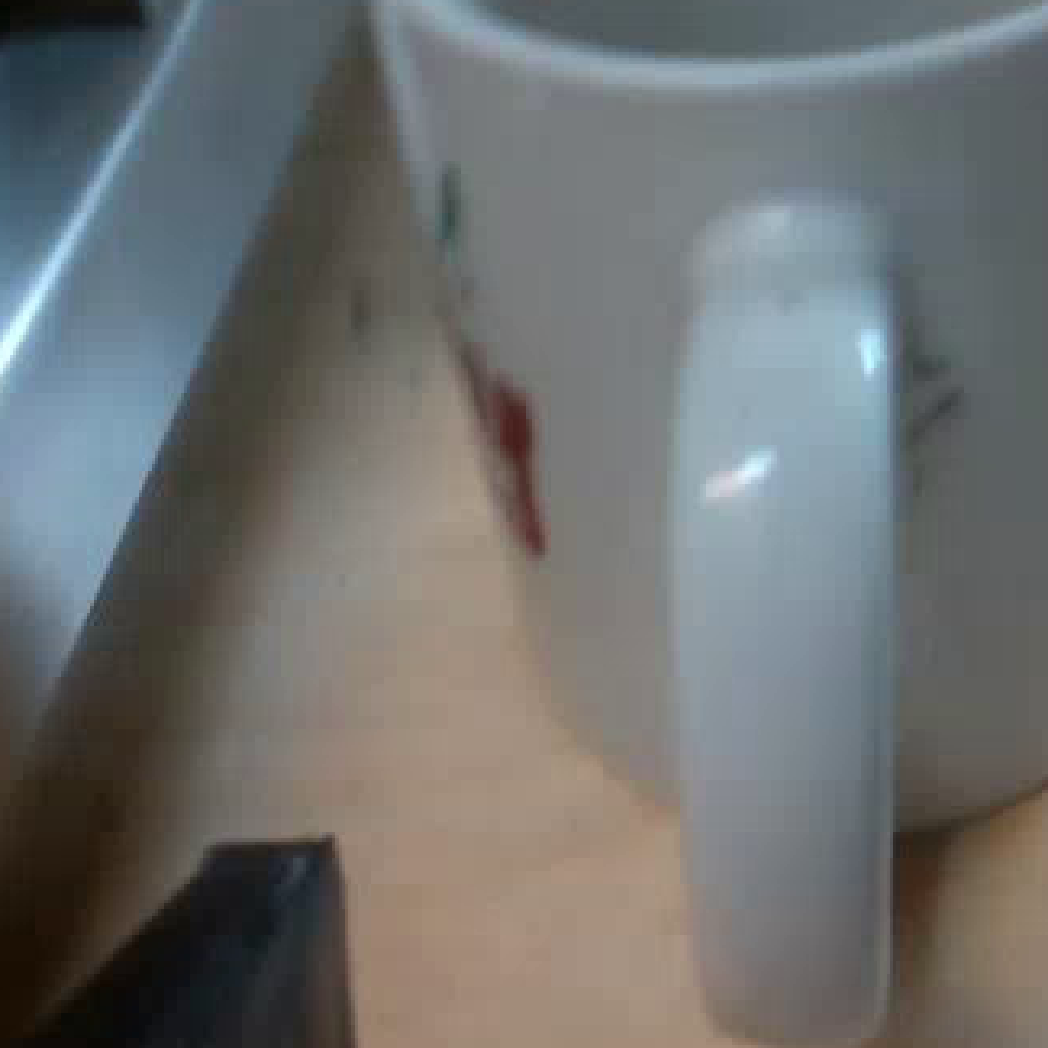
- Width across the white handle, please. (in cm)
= 1.6
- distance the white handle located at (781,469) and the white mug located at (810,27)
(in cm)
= 9.6
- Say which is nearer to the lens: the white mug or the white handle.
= white handle
